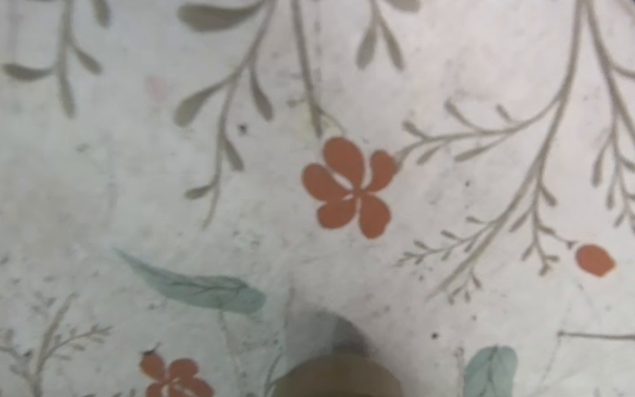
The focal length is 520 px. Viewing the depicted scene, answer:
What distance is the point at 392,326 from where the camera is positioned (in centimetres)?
10.9

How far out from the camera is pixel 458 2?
8.3 centimetres

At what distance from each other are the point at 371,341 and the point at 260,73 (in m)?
0.058

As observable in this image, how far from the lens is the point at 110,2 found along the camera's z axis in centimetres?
8.8

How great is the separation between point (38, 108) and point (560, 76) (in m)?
0.091

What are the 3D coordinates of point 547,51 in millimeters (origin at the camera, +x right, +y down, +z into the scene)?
(38, -22, 85)

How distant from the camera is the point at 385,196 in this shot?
97mm

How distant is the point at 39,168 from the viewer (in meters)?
0.102

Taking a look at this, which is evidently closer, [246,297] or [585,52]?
[585,52]

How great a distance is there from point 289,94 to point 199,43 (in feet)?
0.055

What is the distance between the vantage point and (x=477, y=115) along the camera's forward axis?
0.090 metres

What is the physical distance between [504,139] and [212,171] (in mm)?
54

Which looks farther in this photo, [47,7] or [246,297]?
[246,297]

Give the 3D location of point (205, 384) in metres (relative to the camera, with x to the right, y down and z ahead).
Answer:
(-0.026, 0.042, 0.121)

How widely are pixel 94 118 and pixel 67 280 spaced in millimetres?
36

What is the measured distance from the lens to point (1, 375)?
0.126 metres

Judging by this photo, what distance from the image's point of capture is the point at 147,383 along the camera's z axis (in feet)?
0.404

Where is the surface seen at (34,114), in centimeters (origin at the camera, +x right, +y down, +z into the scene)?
(-5.1, -1.4, 9.7)

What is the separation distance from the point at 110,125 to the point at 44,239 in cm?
3.0

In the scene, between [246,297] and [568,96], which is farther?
[246,297]

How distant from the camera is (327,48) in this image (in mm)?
88
